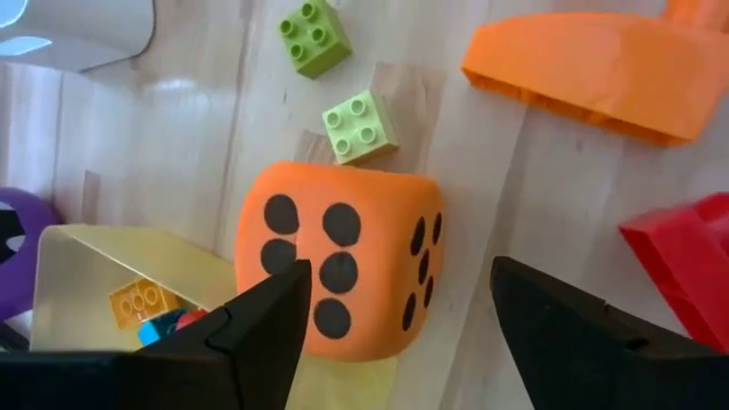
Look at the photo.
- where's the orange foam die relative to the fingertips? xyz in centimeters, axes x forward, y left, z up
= 3.2, 1.9, -0.2
